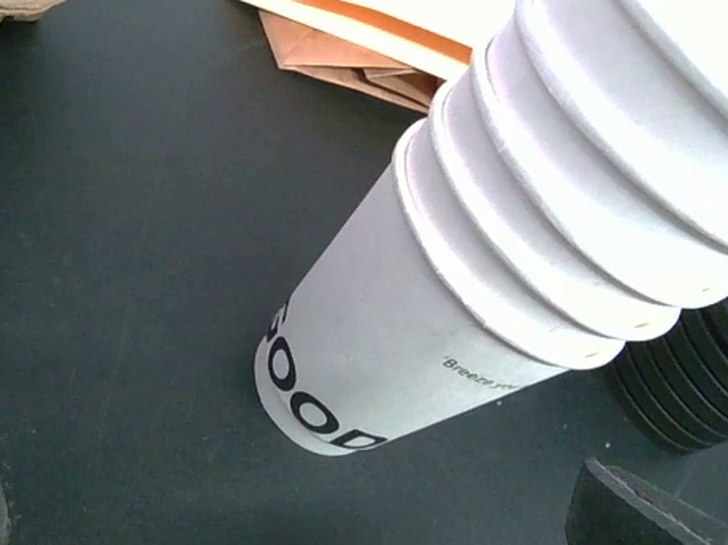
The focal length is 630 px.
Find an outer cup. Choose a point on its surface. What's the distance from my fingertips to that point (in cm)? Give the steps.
Where the fingertips would meet: at (288, 497), depth ≈ 9.6 cm
Outer cup: at (460, 159), depth ≈ 14.5 cm
Ahead = object depth − fingertip depth = 14.5 − 9.6 = 4.9 cm
Right of the fingertips ≈ 4.0 cm
Down from the fingertips ≈ -6.2 cm
Distance = √(ahead² + right² + down²) = √(4.9² + 4.0² + (-6.2)²) = 8.9 cm
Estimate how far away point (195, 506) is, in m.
0.204
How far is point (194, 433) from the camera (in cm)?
21.8
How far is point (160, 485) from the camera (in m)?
0.202
